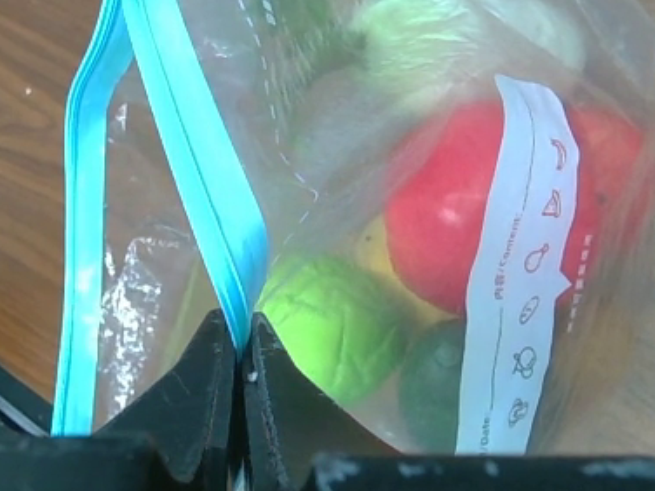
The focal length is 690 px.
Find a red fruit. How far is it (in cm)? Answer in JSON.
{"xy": [612, 143], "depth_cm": 29.6}
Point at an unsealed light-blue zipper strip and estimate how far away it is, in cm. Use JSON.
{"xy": [218, 199], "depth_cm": 12.6}
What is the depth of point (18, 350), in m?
0.498
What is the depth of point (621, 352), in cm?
32.1
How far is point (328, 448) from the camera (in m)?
0.077
